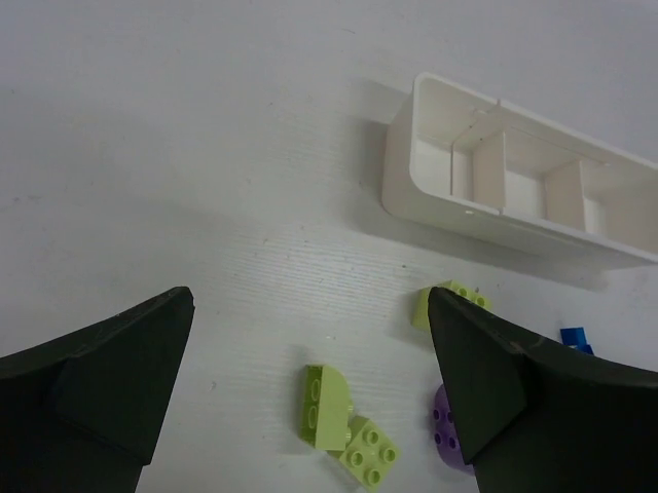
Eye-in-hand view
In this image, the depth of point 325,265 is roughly 29cm.
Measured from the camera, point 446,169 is 35cm away.
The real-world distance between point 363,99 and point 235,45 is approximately 11cm.
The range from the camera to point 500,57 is 42cm.
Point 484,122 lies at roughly 33cm from the camera.
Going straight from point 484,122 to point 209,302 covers 25cm.
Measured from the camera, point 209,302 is 26cm away.
